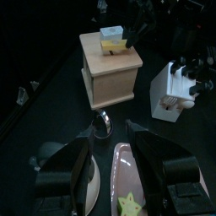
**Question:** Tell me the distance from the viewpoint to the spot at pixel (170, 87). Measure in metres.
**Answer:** 0.341 metres.

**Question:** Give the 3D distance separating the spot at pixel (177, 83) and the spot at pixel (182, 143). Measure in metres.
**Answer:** 0.144 metres.

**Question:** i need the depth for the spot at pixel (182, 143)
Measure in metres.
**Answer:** 0.393 metres.

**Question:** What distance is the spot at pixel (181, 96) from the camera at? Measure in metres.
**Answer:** 0.334 metres.

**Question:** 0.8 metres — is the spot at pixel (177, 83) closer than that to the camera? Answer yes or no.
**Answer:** Yes.

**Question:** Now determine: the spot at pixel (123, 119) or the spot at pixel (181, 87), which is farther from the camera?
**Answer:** The spot at pixel (123, 119).

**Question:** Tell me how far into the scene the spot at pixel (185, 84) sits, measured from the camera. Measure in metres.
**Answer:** 0.345 metres.

